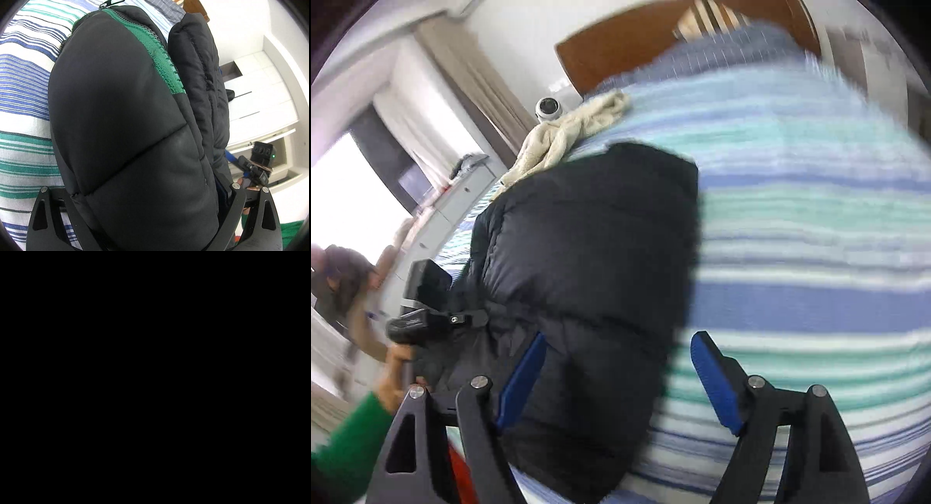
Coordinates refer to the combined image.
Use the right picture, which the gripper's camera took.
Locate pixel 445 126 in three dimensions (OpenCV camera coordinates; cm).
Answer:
(-151.3, -123.8, 138.3)

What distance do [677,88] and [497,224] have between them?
87.5cm

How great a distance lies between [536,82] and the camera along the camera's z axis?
146.8cm

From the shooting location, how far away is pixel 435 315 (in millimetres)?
181

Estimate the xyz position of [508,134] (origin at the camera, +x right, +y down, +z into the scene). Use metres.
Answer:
(-0.962, -1.166, 1.679)

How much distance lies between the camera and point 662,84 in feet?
2.819

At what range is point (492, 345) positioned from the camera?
7.63 inches

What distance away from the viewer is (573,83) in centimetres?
132.3

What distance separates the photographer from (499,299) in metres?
0.218

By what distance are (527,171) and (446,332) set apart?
0.548 m

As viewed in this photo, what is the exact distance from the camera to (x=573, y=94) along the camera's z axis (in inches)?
59.79

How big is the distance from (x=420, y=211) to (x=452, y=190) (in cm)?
57.4

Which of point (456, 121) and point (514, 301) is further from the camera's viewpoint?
point (456, 121)

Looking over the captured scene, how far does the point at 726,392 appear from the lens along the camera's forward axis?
70mm

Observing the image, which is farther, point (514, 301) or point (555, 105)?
point (555, 105)

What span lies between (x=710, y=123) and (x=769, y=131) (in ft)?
0.473
